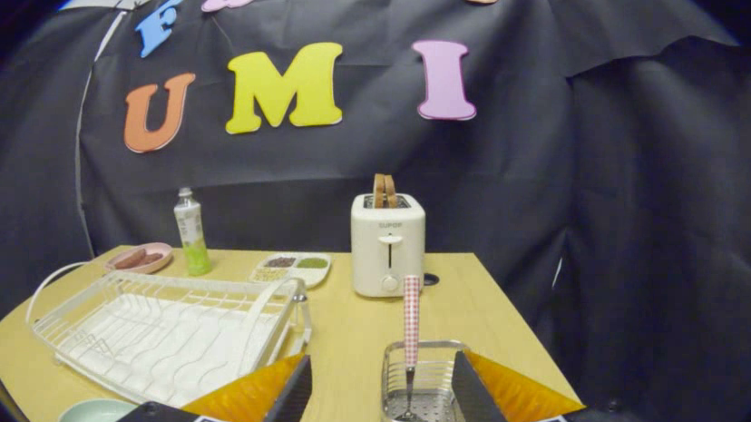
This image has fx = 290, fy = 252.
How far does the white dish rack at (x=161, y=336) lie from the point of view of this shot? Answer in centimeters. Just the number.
31.2
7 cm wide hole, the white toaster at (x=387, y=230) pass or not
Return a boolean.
false
